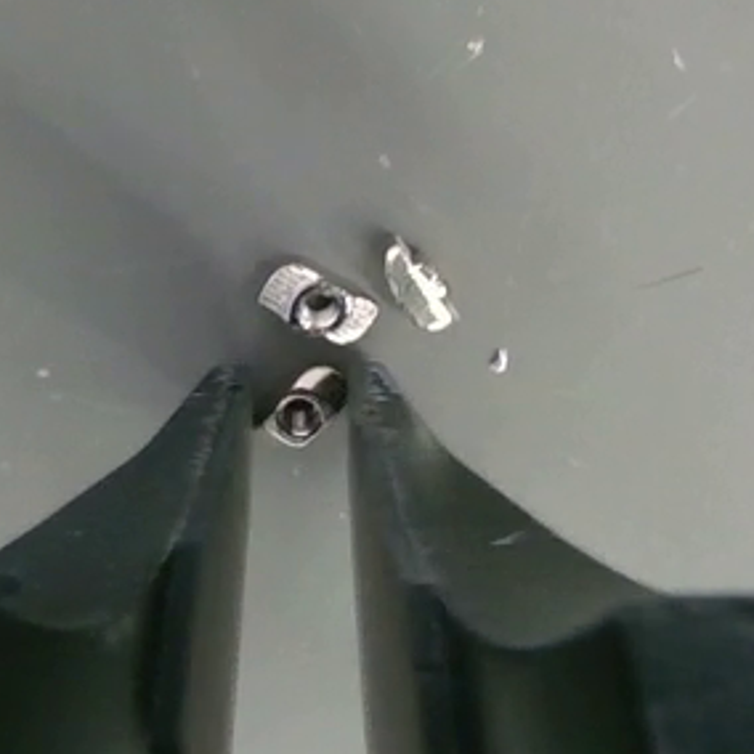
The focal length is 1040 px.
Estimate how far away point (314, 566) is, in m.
0.16
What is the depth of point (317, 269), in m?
0.14
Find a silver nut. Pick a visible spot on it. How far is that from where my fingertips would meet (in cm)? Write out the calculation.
Where the fingertips would meet: pixel (296, 390), depth ≈ 14.9 cm
Silver nut: pixel (314, 399), depth ≈ 14.8 cm
Forward = object depth - fingertip depth = 14.8 - 14.9 = -0.1 cm
Right of the fingertips ≈ 0.3 cm
Down from the fingertips ≈ 0.1 cm
Total distance = √(forward² + right² + down²) = √((-0.1)² + 0.3² + 0.1²) = 0.3 cm
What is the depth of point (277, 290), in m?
0.14
